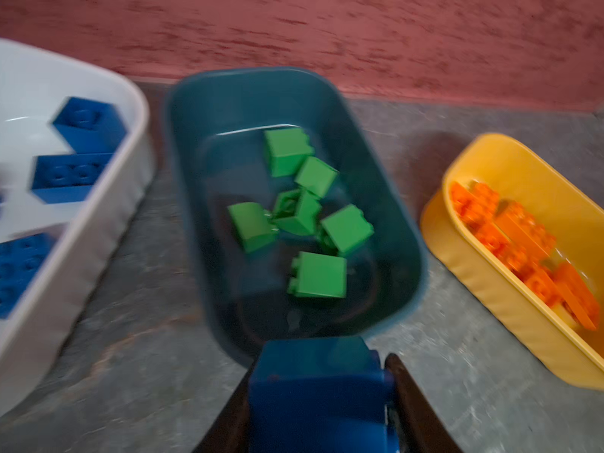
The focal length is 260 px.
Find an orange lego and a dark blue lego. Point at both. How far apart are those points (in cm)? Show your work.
Orange lego: pixel (515, 221), depth ≈ 30.1 cm
Dark blue lego: pixel (67, 173), depth ≈ 20.3 cm
Offset across the image ≈ 43.1 cm
Depth offset = 30.1 - 20.3 = 9.8 cm
Distance = √(offset across the image² + depth offset²) = √(43.1² + 9.8²) = 44.2 cm
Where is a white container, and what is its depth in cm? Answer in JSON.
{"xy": [22, 79], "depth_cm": 20.4}
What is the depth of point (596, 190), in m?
0.402
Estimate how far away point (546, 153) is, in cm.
41.2
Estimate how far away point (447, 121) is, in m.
0.388
